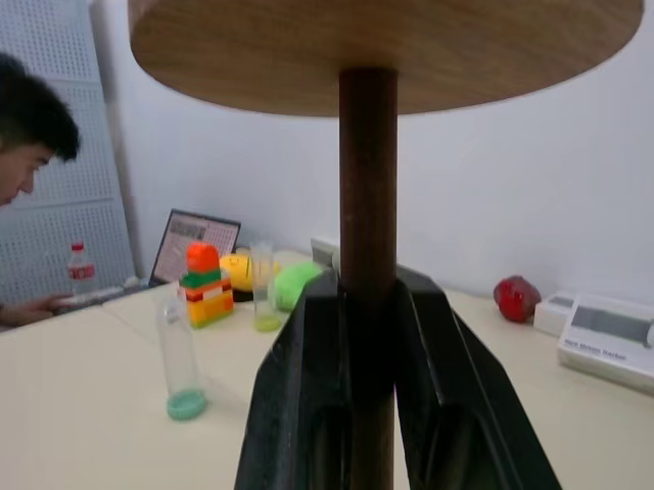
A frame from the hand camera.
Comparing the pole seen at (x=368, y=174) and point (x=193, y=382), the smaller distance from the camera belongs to the pole seen at (x=368, y=174).
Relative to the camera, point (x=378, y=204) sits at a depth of 8.1 cm.
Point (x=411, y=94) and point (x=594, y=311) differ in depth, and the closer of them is point (x=411, y=94).
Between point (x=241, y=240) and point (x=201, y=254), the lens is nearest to point (x=201, y=254).
